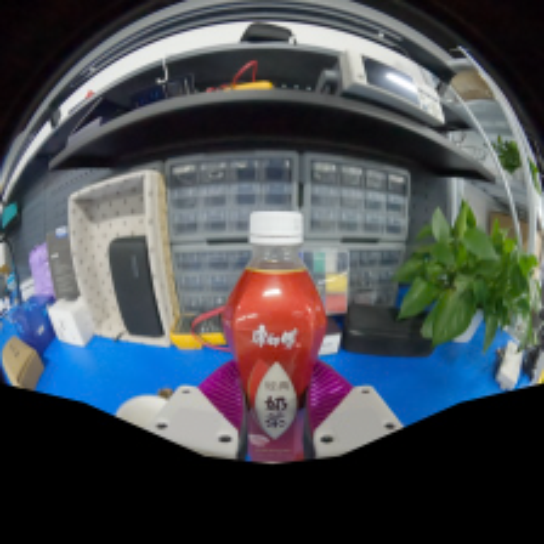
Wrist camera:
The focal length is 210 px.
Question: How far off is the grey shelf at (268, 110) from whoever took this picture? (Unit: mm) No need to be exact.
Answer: 278

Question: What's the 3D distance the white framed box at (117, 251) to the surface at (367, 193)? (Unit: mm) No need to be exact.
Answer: 534

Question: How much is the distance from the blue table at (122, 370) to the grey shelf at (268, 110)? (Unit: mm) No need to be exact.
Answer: 544

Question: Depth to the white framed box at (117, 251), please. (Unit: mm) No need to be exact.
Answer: 320

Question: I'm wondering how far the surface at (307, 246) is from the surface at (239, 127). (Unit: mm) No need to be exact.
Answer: 301

